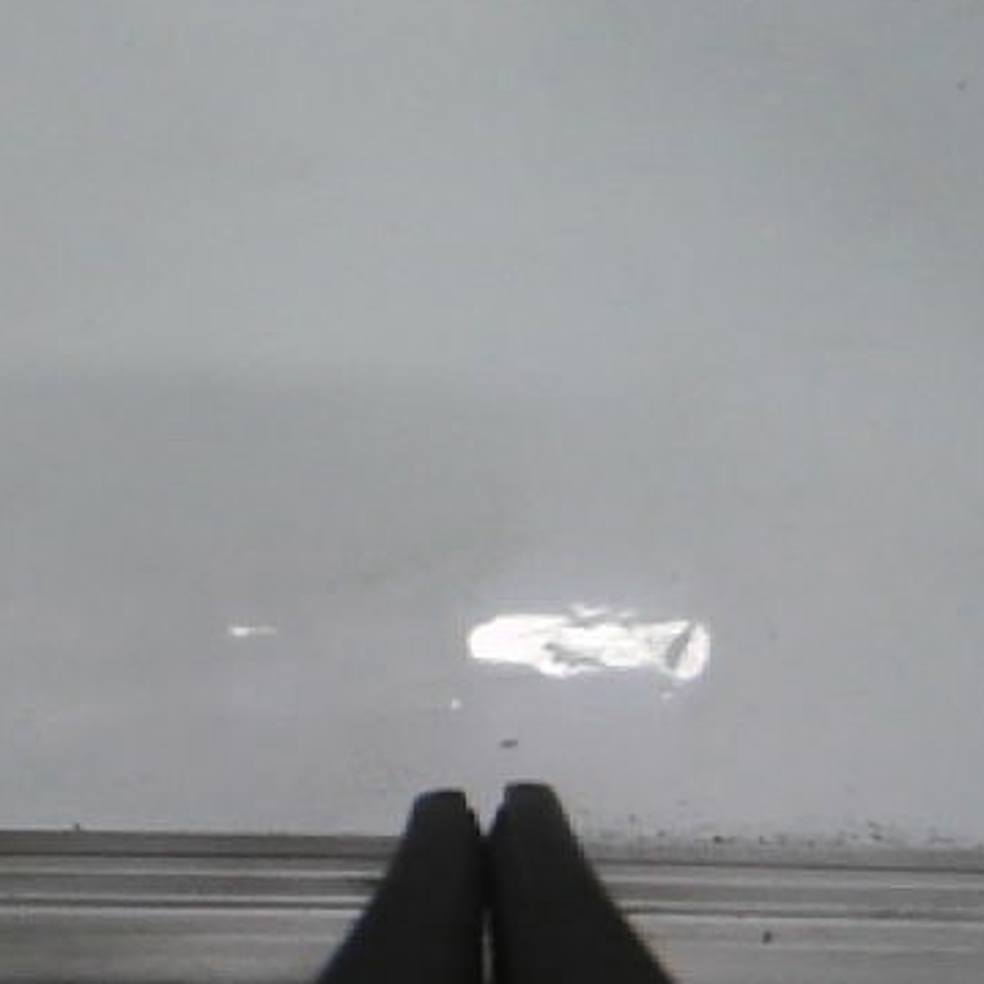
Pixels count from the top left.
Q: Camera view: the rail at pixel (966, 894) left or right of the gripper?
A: right
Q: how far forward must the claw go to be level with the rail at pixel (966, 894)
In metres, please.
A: 0.043
